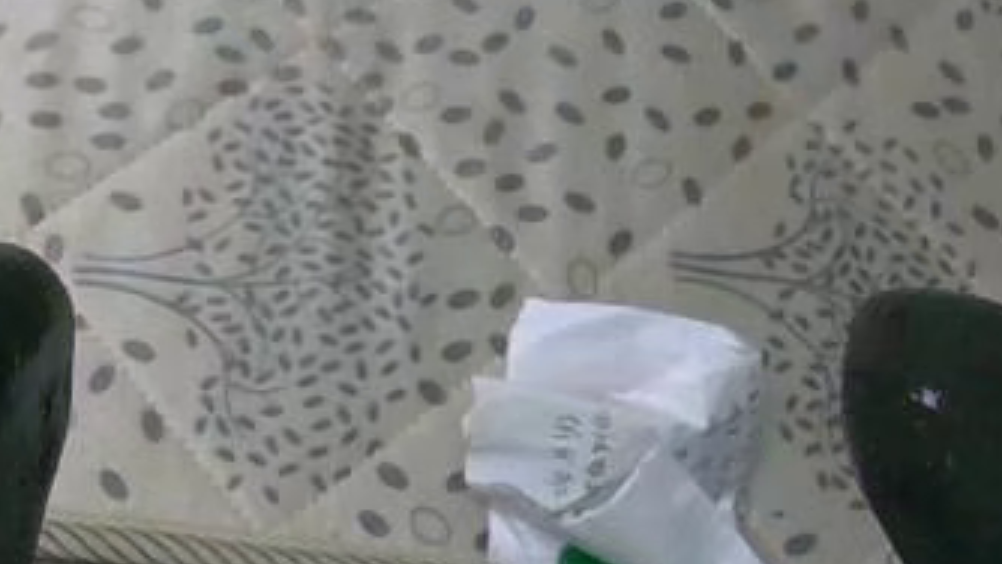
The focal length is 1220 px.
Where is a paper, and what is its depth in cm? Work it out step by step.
Location: (610, 448)
Opposite edges: (491, 520), (750, 459)
Span in pixels = √((750 - 491)² + (520 - 459)²) = 266 px
Physical span ≈ 6.9 cm
Depth = focal length × physical span / span in pixels = 1220 × 6.9 / 266 = 31.6 cm
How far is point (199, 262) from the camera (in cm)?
32.6
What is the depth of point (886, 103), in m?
0.366
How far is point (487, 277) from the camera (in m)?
0.334
